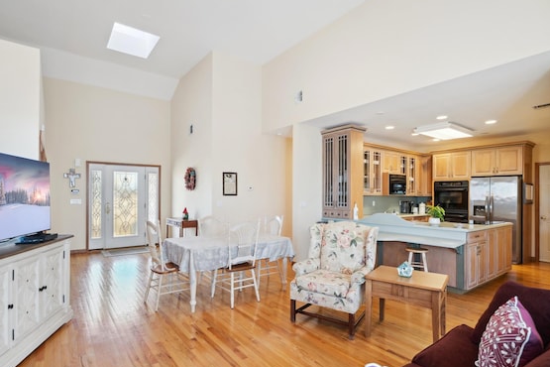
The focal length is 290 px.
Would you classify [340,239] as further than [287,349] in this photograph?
Yes

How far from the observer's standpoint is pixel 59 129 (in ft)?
20.7

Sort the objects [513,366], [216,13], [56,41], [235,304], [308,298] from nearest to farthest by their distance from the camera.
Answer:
1. [513,366]
2. [308,298]
3. [235,304]
4. [216,13]
5. [56,41]

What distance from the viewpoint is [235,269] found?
3641mm

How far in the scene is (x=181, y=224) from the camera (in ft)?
19.5

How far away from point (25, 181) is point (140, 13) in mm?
3205

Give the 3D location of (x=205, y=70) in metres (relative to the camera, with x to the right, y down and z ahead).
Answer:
(-1.40, -2.25, 5.91)

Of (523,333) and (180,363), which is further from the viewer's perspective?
(180,363)

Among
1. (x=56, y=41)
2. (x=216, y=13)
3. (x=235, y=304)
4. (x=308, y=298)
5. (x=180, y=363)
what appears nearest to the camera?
(x=180, y=363)

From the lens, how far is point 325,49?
4.76m

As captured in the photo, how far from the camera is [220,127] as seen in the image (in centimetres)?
568

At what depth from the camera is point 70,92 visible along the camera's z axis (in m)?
6.42

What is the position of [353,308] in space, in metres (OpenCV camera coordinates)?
(0.73, 1.17, 2.74)

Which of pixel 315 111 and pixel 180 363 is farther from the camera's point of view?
pixel 315 111

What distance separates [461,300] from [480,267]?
662 mm

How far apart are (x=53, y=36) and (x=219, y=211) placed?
4342mm

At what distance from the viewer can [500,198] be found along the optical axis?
6205 mm

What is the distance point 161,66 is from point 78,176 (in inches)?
120

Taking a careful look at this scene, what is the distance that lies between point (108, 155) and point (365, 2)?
613cm

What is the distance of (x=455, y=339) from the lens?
1.81 metres

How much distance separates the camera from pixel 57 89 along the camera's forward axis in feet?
20.6

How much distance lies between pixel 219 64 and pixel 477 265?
5402mm

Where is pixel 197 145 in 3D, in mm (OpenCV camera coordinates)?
(-1631, -800, 6174)
